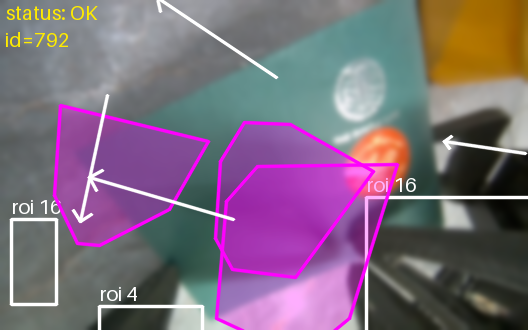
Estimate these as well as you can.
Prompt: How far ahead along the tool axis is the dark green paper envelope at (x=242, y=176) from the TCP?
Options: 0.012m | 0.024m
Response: 0.012m

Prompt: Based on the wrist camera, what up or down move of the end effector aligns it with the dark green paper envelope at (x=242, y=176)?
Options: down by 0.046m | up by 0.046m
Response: up by 0.046m

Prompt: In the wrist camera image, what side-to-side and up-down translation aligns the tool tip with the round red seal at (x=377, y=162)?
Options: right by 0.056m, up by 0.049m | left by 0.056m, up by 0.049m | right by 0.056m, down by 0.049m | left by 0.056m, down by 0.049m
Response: right by 0.056m, up by 0.049m

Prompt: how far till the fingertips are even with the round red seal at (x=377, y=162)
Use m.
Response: 0.019m

